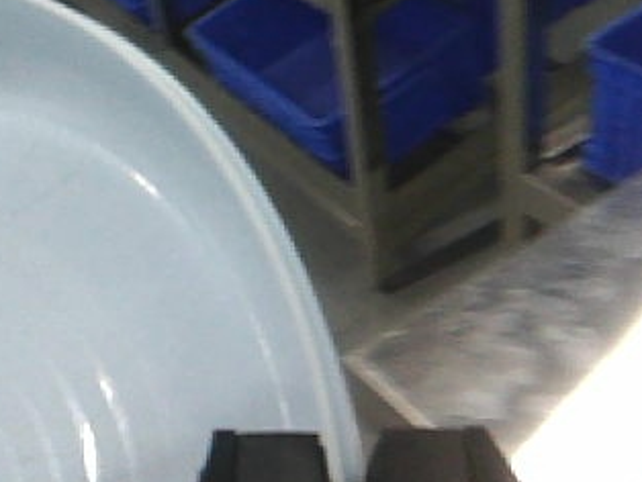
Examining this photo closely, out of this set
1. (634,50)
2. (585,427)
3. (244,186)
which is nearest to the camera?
(244,186)

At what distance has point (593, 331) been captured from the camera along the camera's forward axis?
39.3 centimetres

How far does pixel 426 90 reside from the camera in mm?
1545

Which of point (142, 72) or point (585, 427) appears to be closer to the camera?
point (142, 72)

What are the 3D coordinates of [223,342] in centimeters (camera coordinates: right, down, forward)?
(-1.5, 1.5, 15.2)

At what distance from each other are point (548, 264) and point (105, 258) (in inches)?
11.54

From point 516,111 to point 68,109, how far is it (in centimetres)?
114.7

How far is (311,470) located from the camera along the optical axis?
101mm

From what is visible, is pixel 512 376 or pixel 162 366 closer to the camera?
pixel 162 366

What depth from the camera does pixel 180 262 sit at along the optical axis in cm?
15.8

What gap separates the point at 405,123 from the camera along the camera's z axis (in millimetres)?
1522

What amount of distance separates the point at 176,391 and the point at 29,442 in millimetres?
30

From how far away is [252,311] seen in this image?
14.8 centimetres

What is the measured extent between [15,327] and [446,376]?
236mm

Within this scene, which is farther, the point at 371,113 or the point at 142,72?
the point at 371,113

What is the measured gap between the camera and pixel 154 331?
0.525ft

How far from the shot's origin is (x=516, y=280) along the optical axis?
16.62 inches

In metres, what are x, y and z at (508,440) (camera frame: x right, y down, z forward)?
(0.066, 0.071, 0.358)

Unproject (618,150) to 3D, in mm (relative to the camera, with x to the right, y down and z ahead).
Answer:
(368, -113, 1244)

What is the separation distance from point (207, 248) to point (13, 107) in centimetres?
4.5

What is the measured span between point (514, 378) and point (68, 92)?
256 mm

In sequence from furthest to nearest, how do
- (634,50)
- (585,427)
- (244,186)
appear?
(634,50)
(585,427)
(244,186)

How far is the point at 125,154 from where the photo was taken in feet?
0.526
